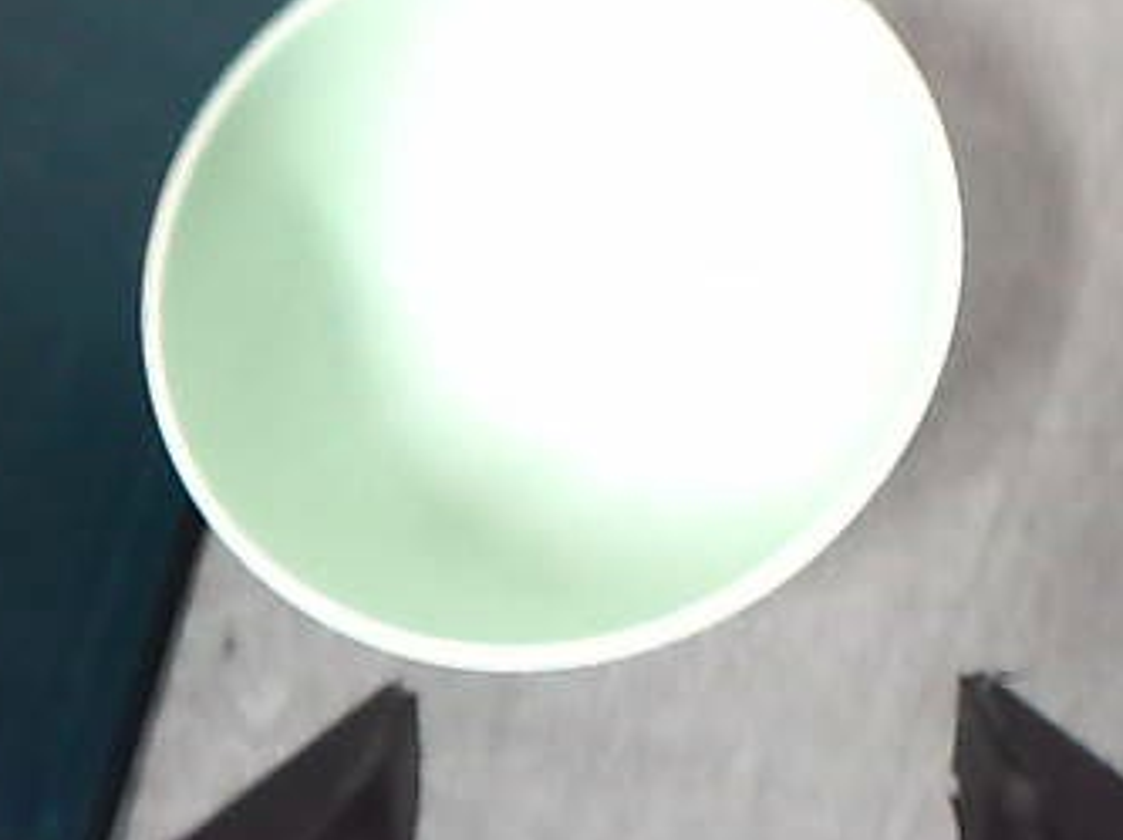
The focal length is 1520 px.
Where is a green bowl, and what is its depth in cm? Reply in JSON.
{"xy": [551, 291], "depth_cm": 30.9}
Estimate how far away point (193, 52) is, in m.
0.335
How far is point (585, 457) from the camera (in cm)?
29.7
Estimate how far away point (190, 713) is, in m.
0.292
